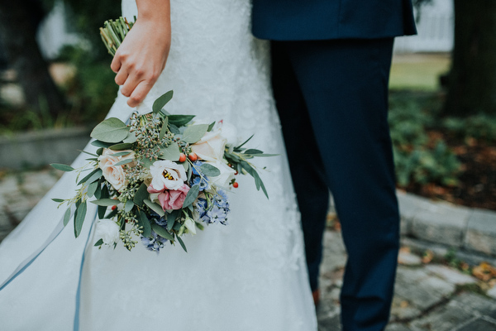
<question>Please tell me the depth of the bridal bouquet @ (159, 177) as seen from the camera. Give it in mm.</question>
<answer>962 mm</answer>
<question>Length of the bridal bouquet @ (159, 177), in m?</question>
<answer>0.387 m</answer>
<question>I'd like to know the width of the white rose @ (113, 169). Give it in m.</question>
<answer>0.072 m</answer>
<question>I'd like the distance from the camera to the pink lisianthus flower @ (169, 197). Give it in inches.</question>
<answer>38.7 in</answer>
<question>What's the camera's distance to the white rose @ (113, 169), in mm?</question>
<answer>974 mm</answer>
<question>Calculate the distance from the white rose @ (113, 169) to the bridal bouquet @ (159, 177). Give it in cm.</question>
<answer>8.3 cm</answer>
